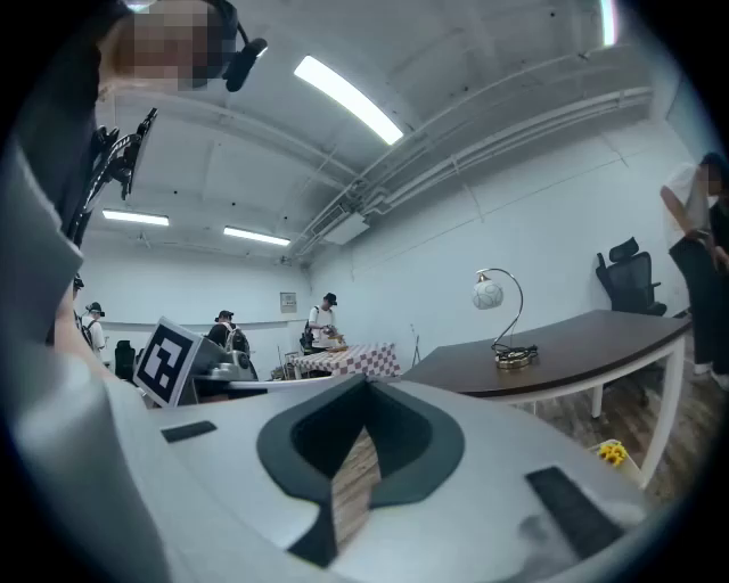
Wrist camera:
Question: So which is further, the spot at (x=451, y=180) or the spot at (x=500, y=319)?
Answer: spot at (x=451, y=180)

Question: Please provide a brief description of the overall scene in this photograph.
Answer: The photograph is a wide, fisheye view of an indoor room with pale walls, exposed ceiling pipes and bright strip lights. Several people are standing about the room, and there are tables, one of which is covered with a checked cloth. Part of a gripper with dark jaws occupies the foreground.

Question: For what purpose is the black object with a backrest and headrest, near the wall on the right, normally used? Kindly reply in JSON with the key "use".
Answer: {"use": "sitting on"}

Question: Depth reading at the lamp at pixel (x=488, y=295)? [cm] Just the number.
Answer: 55

Question: depth from camera for the spot at (x=419, y=198)
[cm] Just the number.
Answer: 258

Question: Which object lies further away from the lens, the spot at (x=388, y=189) or the spot at (x=460, y=312)?
Answer: spot at (x=388, y=189)

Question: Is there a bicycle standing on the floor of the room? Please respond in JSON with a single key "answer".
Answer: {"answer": "no"}

